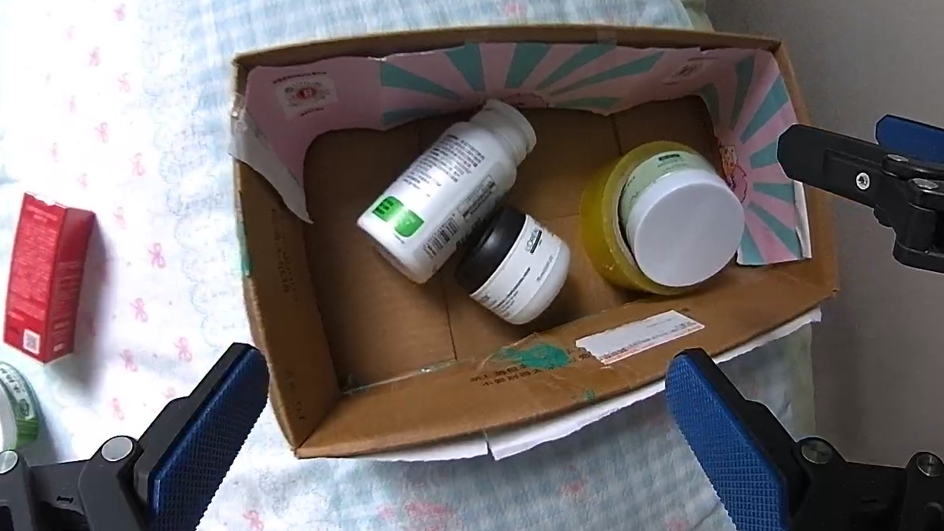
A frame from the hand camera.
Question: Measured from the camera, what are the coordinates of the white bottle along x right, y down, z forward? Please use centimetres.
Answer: -1.2, -0.9, 24.0

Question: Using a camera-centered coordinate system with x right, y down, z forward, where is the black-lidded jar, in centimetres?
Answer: 2.3, 2.2, 24.0

